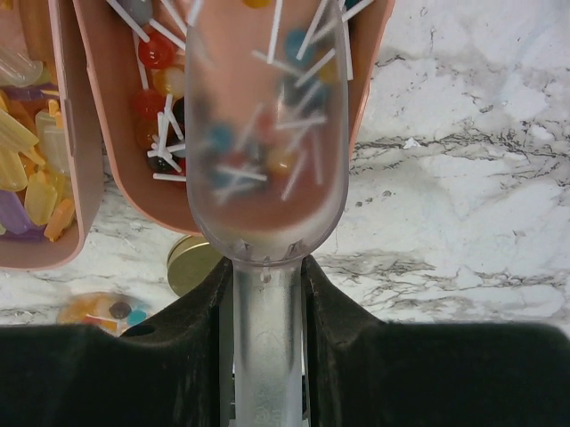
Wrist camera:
Operator: distance camera the surface at (394, 82)
Robot: 17.6 centimeters
Operator: how far apart the surface at (394, 82) and the surface at (219, 140)
Robot: 10.3 centimeters
Operator: What is the depth value of the surface at (555, 261)?
Robot: 29.6 centimeters
Operator: What distance separates the surface at (270, 236) from the surface at (555, 261)?
Robot: 29.4 centimeters
Operator: How far back from the lens is the surface at (270, 236)?
Robot: 12.3 centimeters
Operator: closer one? the surface at (110, 205) / the surface at (160, 287)
Robot: The surface at (110, 205)
